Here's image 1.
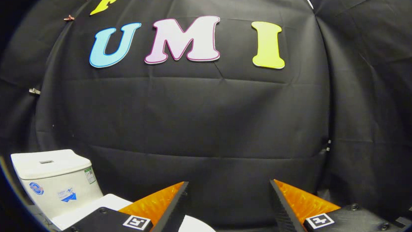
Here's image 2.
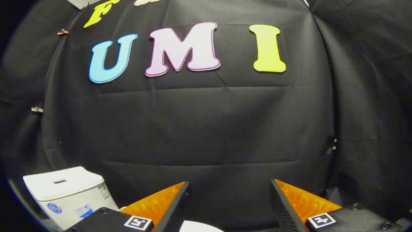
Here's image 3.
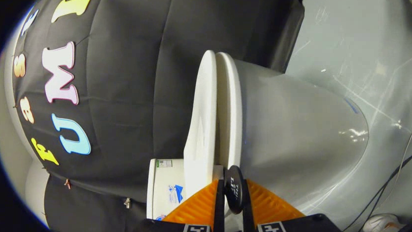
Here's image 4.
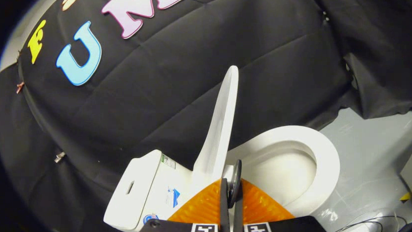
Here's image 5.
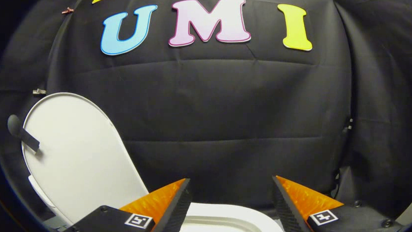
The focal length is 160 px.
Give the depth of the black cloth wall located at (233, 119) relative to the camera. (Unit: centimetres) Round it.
66
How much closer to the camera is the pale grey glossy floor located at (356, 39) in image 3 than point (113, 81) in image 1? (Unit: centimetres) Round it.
44
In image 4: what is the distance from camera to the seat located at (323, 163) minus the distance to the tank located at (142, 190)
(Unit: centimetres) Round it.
-8
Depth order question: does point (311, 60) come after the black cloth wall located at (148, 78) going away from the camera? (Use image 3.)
nope
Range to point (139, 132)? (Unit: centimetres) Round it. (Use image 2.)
70
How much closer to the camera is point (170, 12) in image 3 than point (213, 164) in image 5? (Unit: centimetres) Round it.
17
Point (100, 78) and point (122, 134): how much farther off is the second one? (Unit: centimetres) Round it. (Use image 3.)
17
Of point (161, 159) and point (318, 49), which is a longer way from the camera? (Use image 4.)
point (318, 49)
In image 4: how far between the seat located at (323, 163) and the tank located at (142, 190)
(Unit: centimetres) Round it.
47
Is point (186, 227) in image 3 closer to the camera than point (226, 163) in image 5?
yep
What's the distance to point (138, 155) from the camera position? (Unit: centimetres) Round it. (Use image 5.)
69
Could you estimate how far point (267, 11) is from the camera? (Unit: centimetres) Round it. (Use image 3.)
54
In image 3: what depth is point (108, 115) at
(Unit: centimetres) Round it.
73
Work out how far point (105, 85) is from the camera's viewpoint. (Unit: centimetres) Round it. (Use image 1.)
70
